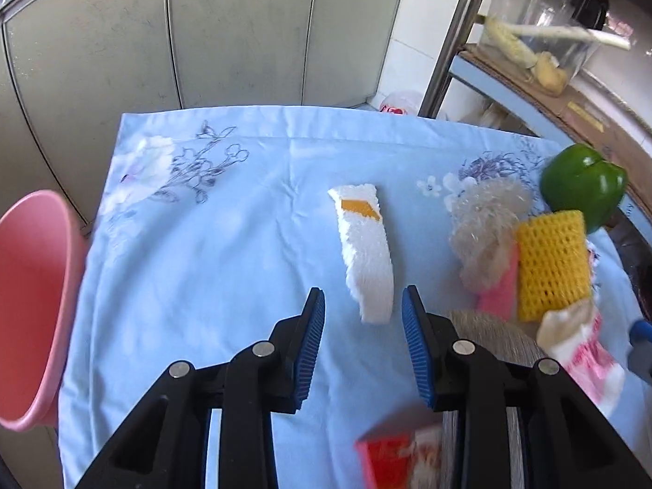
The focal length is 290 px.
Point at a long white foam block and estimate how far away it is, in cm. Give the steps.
Pixel: (366, 253)
Edge pixels: (343, 258), (388, 249)
Size in the image = √((388 - 343)² + (258 - 249)²) = 46 px
Real size ≈ 2.8 cm
Distance from the camera = focal length × real size / size in the image = 290 × 2.8 / 46 = 17.7 cm
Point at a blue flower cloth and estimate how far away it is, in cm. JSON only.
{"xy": [216, 232], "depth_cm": 17.5}
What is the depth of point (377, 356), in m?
0.152
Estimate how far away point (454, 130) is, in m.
0.280
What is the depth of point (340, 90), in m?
0.982
